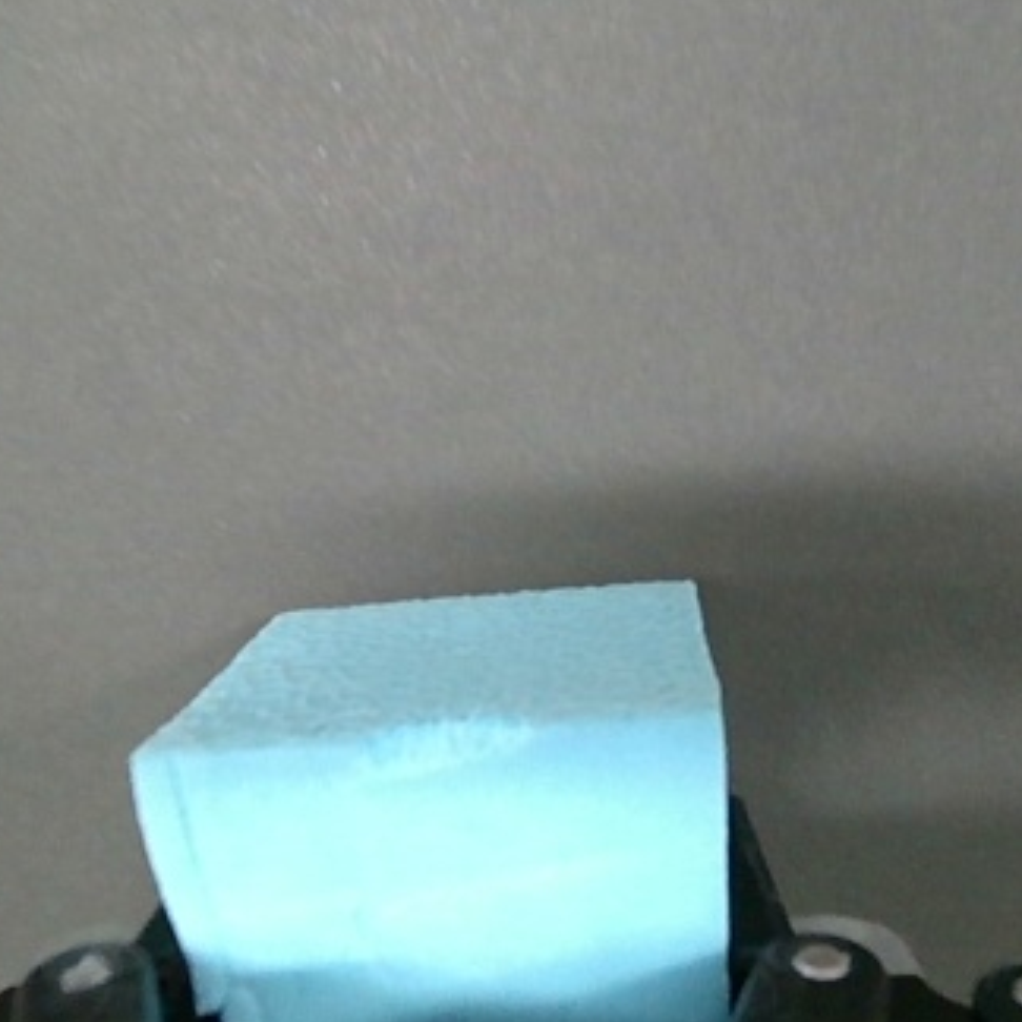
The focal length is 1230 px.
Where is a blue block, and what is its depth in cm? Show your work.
Pixel: (436, 815)
Endpoints: (175, 922), (723, 880)
Apparent size = √((723 - 175)² + (922 - 880)²) = 550 px
Physical size ≈ 5.7 cm
Depth = focal length · physical size / apparent size = 1230 · 5.7 / 550 = 12.7 cm
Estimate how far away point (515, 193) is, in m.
0.170
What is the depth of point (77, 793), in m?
0.182
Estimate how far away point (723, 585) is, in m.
0.174
